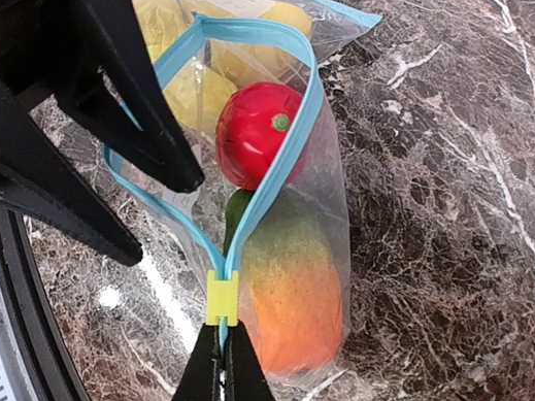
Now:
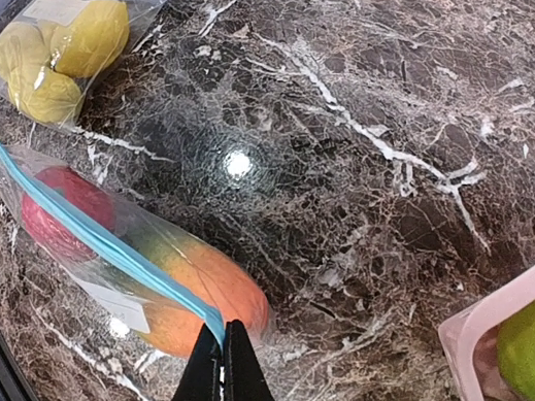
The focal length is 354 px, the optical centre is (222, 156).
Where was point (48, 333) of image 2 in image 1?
[143, 371]
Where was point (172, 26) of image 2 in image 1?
[355, 62]
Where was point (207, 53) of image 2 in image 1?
[397, 110]
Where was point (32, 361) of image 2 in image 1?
[110, 393]
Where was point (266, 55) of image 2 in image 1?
[458, 136]
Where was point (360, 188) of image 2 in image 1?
[518, 297]
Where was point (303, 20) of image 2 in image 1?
[494, 110]
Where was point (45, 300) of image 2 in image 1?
[146, 334]
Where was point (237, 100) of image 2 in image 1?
[427, 177]
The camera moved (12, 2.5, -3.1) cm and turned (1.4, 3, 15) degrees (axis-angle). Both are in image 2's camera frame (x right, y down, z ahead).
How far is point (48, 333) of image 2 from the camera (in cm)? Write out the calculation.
In image 1: (143, 371)
Lens distortion: too large to triangulate
Depth ~ 24.8 cm
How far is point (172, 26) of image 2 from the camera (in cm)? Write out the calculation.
In image 1: (355, 62)
Lens distortion: too large to triangulate
Depth ~ 31.5 cm
